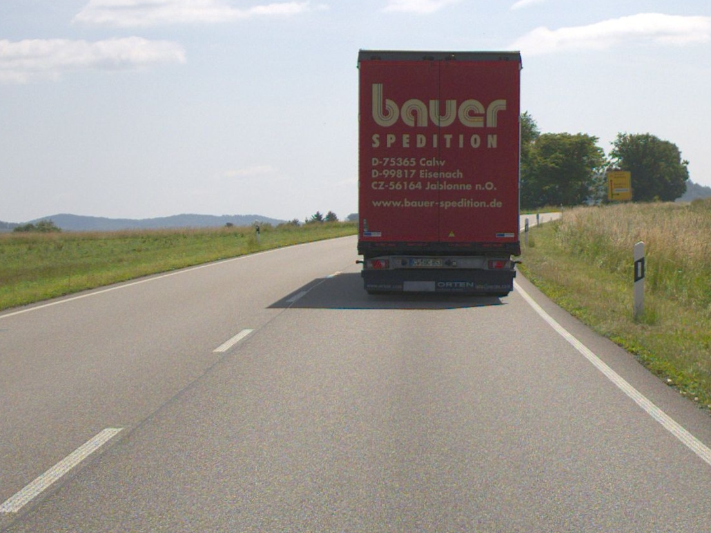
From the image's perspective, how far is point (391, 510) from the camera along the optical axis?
36.0 ft

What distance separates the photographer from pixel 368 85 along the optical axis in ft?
110

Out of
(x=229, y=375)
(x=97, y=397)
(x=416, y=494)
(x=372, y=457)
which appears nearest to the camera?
(x=416, y=494)

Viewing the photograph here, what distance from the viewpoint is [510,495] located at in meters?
11.7

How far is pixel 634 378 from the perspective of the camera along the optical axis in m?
19.6

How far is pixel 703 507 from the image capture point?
11.4 m

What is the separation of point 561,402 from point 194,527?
23.3 feet

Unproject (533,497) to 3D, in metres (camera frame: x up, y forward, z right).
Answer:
(-1.21, 11.62, 0.94)

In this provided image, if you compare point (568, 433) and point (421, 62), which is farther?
point (421, 62)

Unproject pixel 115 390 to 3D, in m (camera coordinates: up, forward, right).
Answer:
(-1.01, 18.16, -1.97)

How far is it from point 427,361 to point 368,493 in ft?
31.9

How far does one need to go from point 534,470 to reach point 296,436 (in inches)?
89.1

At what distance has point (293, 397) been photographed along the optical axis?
56.8ft

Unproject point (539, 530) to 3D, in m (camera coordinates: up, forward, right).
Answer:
(-1.24, 10.47, 0.87)

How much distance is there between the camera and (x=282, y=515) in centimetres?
1082

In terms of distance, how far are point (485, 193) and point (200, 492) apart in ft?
73.4

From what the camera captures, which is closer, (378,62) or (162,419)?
(162,419)

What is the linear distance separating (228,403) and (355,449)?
3.17 meters

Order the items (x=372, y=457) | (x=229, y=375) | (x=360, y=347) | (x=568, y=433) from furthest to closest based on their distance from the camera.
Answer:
(x=360, y=347), (x=229, y=375), (x=568, y=433), (x=372, y=457)

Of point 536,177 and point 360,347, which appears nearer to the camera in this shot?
point 360,347

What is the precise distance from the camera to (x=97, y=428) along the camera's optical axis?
1501 cm

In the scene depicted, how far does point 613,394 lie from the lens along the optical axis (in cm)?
1803

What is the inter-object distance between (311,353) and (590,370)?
3237 millimetres
